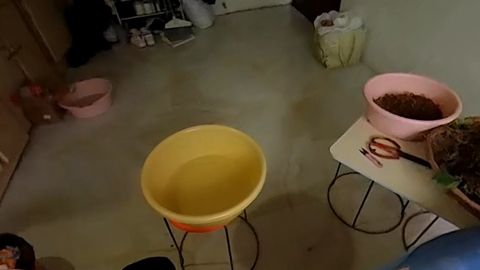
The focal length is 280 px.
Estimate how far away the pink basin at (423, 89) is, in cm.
105.2
